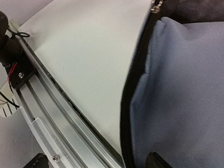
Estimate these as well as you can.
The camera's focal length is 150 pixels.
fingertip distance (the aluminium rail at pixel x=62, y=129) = 170 millimeters
